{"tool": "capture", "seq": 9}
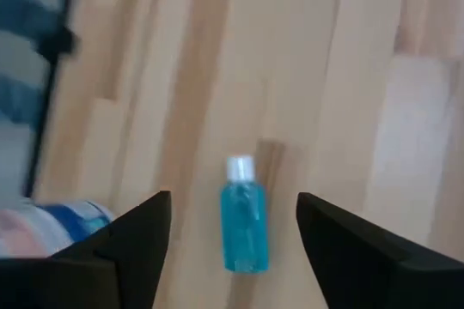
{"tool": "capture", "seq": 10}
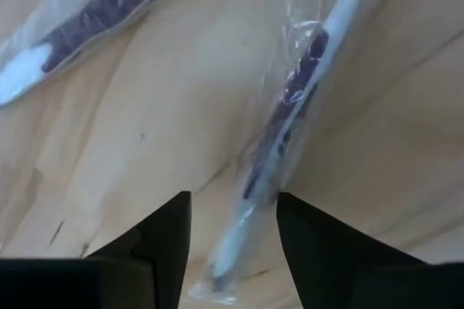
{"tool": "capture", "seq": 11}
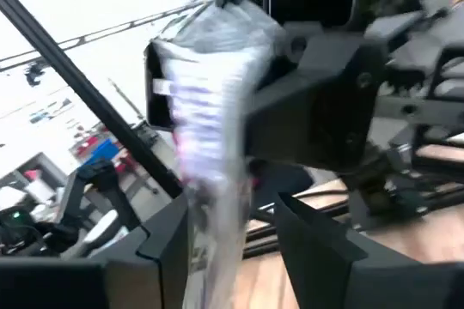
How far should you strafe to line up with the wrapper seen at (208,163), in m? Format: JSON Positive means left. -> {"left_m": 0.010}
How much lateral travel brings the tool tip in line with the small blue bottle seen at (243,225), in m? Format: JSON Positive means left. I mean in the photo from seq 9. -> {"left_m": -0.016}
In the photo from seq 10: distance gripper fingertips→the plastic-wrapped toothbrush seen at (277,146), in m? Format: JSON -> {"estimate_m": 0.027}
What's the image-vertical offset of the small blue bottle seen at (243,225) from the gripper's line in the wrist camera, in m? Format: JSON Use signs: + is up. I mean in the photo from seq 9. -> {"up_m": -0.070}
